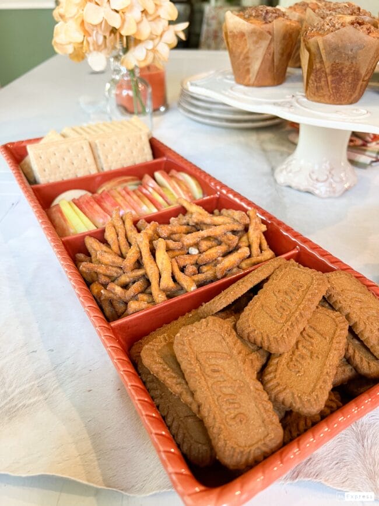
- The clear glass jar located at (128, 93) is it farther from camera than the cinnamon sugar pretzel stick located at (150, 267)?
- Yes
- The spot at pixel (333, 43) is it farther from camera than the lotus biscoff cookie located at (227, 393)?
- Yes
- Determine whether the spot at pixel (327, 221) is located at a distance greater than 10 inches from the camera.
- Yes
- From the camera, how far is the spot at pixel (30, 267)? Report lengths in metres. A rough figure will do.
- 0.34 metres
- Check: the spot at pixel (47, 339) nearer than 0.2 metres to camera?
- No
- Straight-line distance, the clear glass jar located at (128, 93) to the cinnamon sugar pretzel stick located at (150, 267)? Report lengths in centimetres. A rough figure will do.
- 26 centimetres
